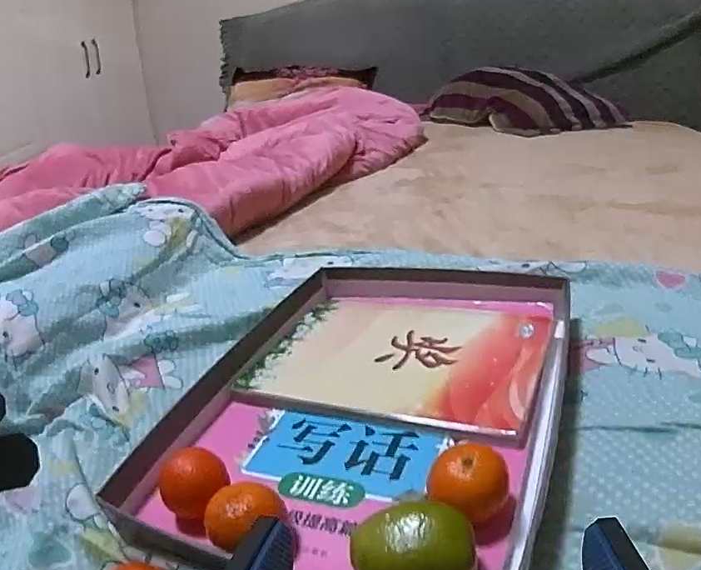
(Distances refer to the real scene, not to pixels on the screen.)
Query: How far are the spot at pixel (526, 247) and the spot at pixel (650, 93) from each other?
Result: About 60.4in
Query: Tell me if the spot at pixel (611, 112) is beyond 30in from the camera. Return a boolean.
Result: True
Query: What's the depth to the spot at pixel (523, 300)?
Result: About 16.0in
Query: farther from camera: the spot at pixel (650, 93) or the spot at pixel (693, 266)?
Result: The spot at pixel (650, 93)
Query: For this image, determine the depth of the spot at pixel (159, 117).
Result: About 111.9in
